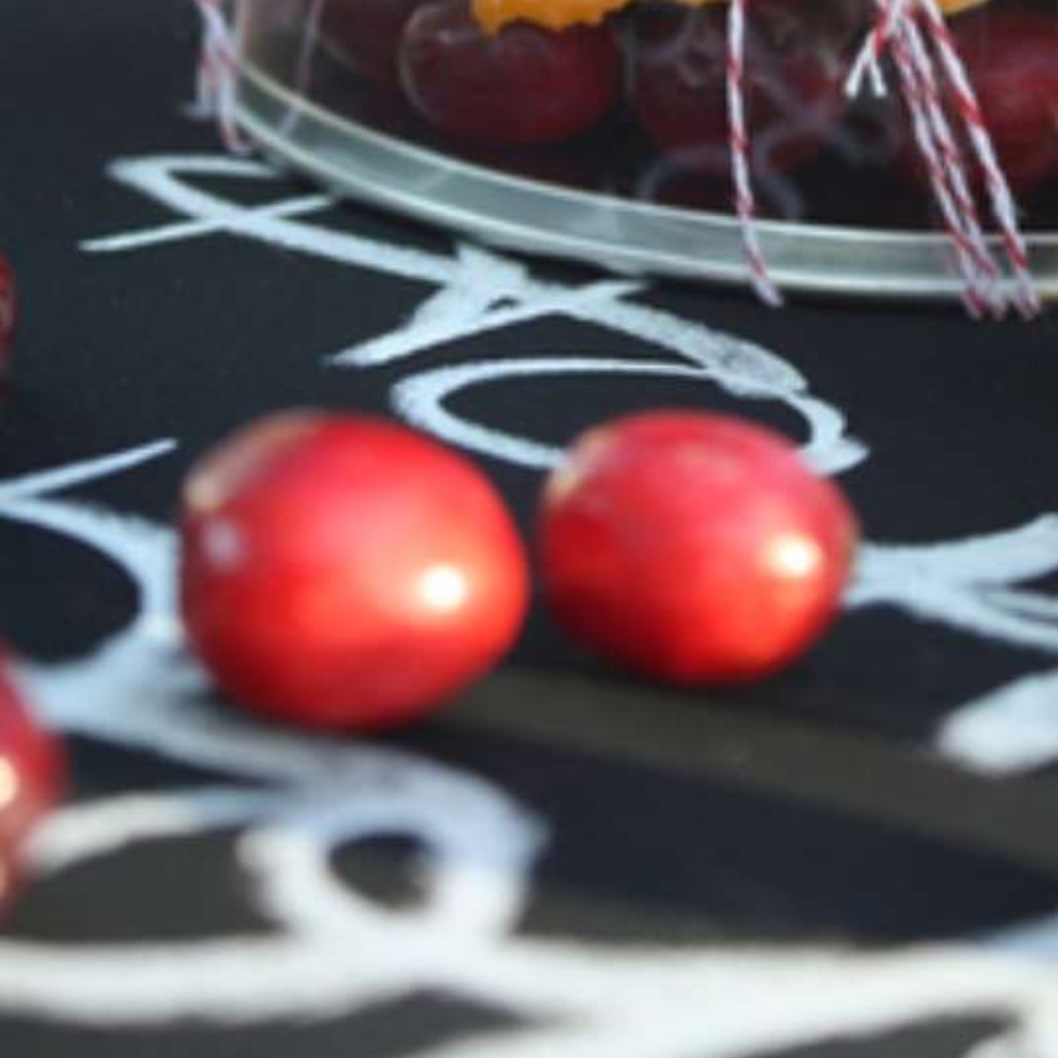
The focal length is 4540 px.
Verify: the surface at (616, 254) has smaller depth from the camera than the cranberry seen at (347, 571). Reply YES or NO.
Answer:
NO
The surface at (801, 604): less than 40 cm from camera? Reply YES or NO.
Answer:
YES
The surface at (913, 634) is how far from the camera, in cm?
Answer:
31.7
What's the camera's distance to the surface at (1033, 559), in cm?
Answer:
33.1
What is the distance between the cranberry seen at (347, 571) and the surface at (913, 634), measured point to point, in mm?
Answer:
46
